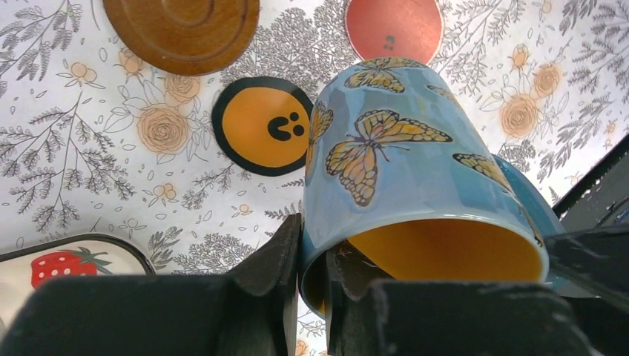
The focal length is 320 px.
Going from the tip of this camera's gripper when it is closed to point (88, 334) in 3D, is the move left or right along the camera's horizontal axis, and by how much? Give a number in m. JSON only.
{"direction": "left", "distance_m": 0.020}

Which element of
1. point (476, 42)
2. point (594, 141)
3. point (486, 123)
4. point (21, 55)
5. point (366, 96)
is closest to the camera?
point (366, 96)

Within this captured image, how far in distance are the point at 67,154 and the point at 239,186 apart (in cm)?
13.6

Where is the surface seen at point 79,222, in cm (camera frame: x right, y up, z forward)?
(-19.7, -3.4, 26.3)

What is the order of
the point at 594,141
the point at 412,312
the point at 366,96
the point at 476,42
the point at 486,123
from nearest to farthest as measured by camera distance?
the point at 412,312 → the point at 366,96 → the point at 476,42 → the point at 486,123 → the point at 594,141

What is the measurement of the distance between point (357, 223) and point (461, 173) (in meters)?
0.04

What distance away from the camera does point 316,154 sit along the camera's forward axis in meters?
0.13

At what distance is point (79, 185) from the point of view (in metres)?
0.26

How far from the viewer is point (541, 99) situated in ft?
1.01

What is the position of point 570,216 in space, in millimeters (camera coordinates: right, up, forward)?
(278, -38, 345)

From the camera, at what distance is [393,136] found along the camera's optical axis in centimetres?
11.3

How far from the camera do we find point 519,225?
0.306 feet

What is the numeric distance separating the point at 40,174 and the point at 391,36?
0.31 meters

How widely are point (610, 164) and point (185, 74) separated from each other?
1.423 feet

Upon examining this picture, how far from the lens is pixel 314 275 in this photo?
11.7 centimetres

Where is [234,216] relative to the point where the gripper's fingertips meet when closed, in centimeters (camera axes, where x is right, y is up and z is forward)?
(-7.1, -1.2, 13.5)

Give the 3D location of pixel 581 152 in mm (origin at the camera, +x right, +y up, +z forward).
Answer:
(278, 31, 329)

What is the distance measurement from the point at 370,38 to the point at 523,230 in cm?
22.1

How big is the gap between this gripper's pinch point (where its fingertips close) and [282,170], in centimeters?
13.7

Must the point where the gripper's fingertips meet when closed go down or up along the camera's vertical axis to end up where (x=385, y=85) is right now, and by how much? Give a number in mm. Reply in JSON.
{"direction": "up", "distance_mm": 60}

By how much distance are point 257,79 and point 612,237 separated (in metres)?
0.24

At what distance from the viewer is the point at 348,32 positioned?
26.4 centimetres

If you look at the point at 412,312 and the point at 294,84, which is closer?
the point at 412,312

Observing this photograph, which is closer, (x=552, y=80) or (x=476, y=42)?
(x=476, y=42)

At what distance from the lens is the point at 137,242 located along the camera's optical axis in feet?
0.90

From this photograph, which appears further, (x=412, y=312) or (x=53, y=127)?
(x=53, y=127)

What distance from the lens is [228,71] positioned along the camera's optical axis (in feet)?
0.84
